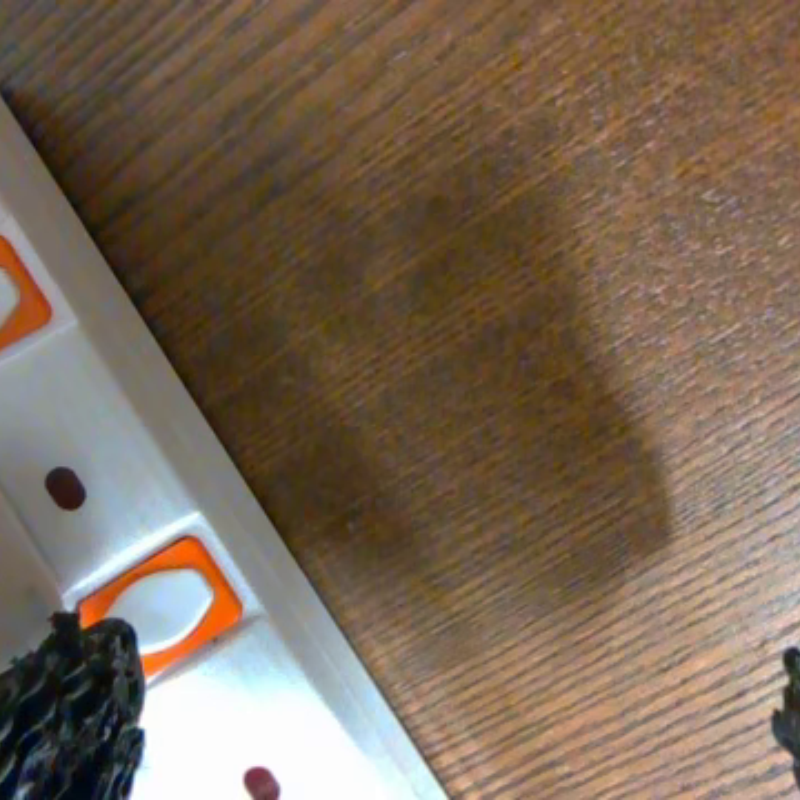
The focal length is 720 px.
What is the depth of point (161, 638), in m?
0.110
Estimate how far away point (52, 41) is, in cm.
12.5
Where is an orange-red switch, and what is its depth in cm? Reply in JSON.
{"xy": [174, 596], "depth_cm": 11.0}
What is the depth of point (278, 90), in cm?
12.1
